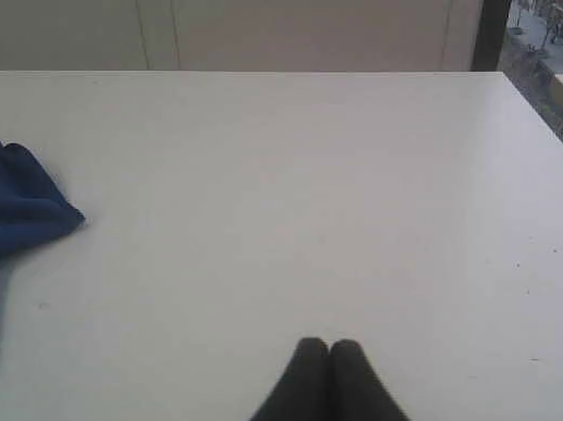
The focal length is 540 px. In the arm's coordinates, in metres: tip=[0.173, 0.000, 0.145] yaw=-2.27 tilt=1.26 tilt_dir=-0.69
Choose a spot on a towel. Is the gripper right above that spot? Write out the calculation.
Towel: at (19, 207)
Spot straight below the gripper: below the picture
Gap right in the picture: about -0.225 m
Gap up in the picture: about 0.250 m
Picture right, in the arm's axes = (cos(yaw), sin(yaw)) = (cos(-2.27), sin(-2.27)) = (-0.644, -0.765)
Picture up, in the arm's axes = (-sin(yaw), cos(yaw)) = (0.765, -0.644)
Move = gap right * picture right + gap up * picture up = -0.225 * (-0.644, -0.765) + 0.250 * (0.765, -0.644) = (0.336, 0.011) m
Target = tip + move = (0.173, 0.000) + (0.336, 0.011) = (0.509, 0.011) m
Length of the move = sqrt(0.336^2 + 0.011^2) = 0.336 m
Lined up (within 0.02 m)? 0.336 >= 0.02, so no
